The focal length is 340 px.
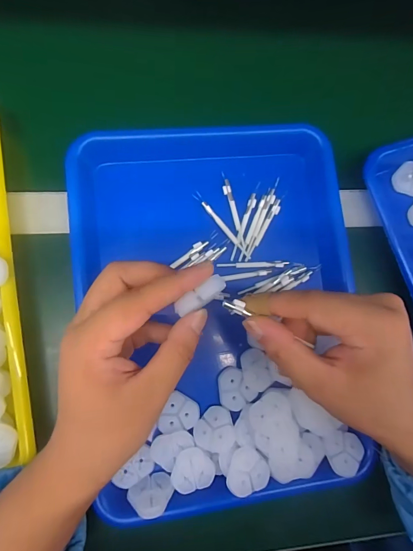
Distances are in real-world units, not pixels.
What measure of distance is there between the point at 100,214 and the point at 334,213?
0.221 meters

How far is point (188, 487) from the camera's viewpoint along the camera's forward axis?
0.920 feet

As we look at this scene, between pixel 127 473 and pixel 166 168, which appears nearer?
pixel 127 473

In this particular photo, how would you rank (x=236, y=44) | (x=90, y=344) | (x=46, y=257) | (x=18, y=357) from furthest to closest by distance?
(x=236, y=44) → (x=46, y=257) → (x=18, y=357) → (x=90, y=344)

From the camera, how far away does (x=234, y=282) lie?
1.054ft

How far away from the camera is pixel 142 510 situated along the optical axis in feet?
0.861

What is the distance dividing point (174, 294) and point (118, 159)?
0.576 ft

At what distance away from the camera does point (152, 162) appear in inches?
12.74

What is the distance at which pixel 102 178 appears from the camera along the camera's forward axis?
1.012 feet

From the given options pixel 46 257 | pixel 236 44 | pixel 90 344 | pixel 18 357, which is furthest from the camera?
pixel 236 44

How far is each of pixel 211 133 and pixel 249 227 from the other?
9.9 centimetres

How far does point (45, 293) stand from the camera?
12.23 inches

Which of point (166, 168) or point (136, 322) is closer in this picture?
point (136, 322)

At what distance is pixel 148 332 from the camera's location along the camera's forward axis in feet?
0.852

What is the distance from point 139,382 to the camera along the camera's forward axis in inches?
7.83

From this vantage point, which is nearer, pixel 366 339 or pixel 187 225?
pixel 366 339

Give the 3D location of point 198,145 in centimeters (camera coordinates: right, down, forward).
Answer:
(-0.7, -12.7, 32.7)

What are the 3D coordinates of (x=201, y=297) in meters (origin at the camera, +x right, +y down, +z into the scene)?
(-0.003, 0.014, 0.210)

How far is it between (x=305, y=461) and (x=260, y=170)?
268 mm

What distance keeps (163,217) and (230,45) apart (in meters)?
0.256

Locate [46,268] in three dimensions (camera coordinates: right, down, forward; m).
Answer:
(-0.150, -0.007, 0.313)

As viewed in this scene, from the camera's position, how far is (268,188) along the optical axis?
33.3 cm

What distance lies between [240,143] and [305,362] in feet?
0.737
